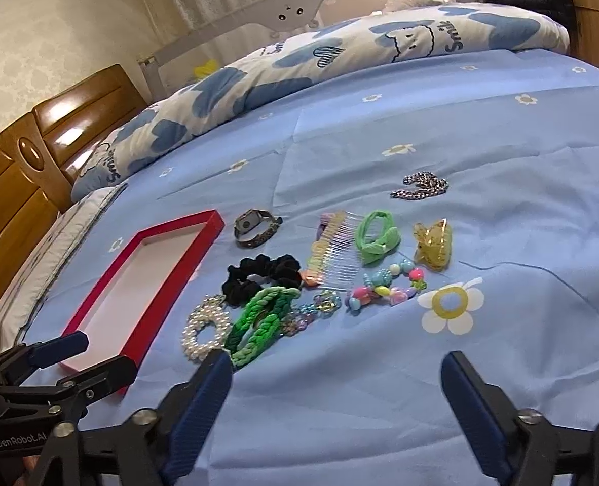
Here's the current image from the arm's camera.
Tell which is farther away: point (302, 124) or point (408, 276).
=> point (302, 124)
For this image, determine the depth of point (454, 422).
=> 14.1 centimeters
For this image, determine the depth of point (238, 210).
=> 47.5 centimeters
